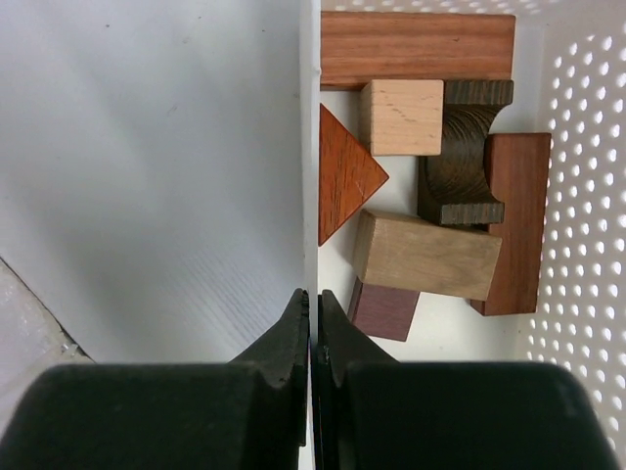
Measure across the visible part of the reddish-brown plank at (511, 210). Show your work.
Real span ≈ 9.0 cm
Edges: (502, 315), (519, 134)
Span in the image = √((519 − 502)² + (315 − 134)²) = 182 px
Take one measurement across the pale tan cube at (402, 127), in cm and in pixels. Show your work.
Real span ≈ 3.2 cm
Edges: (402, 80), (402, 155)
Span in the image = 155 − 80 = 75 px
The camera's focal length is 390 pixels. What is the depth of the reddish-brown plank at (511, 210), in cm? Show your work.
Depth = focal length × real span ÷ span in the image = 390 × 9.0 ÷ 182 = 19.3 cm
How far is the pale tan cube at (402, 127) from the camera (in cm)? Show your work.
Depth = focal length × real span ÷ span in the image = 390 × 3.2 ÷ 75 = 16.6 cm
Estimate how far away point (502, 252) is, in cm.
18.8
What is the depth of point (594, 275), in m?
0.176
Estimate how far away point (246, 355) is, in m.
0.086
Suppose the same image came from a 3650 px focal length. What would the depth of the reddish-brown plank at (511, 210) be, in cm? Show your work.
Depth = focal length × real span ÷ span in the image = 3650 × 9.0 ÷ 182 = 180.5 cm
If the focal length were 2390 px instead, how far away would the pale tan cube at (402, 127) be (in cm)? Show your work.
Depth = focal length × real span ÷ span in the image = 2390 × 3.2 ÷ 75 = 102.0 cm
